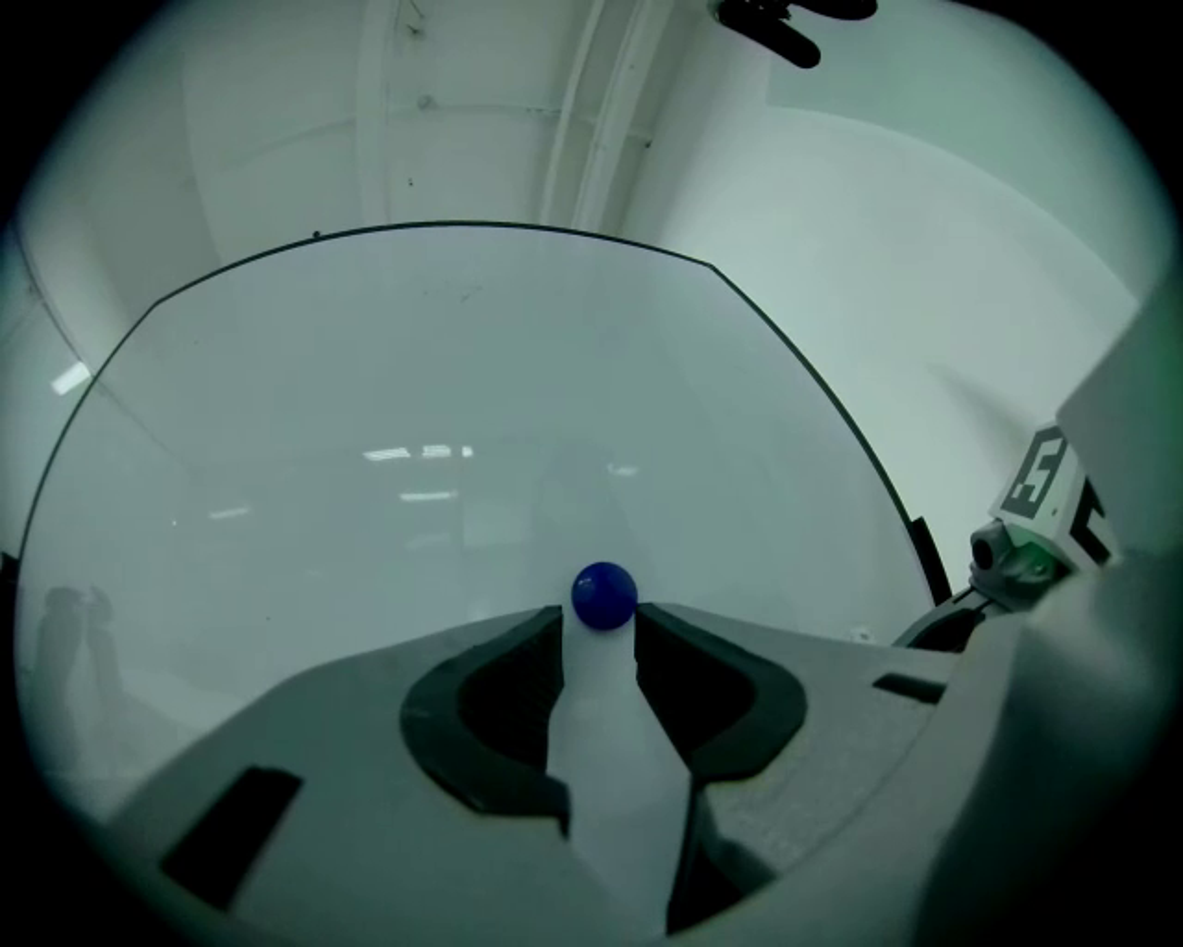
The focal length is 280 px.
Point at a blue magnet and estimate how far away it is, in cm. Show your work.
Pixel: (605, 598)
Edges: (604, 563), (604, 631)
Span in the image = 631 − 563 = 68 px
True span ≈ 3.0 cm
Depth = focal length × true span ÷ span in the image = 280 × 3.0 ÷ 68 = 12.4 cm
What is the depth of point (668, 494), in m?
0.159
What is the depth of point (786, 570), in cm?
15.1
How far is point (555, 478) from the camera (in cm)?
14.7
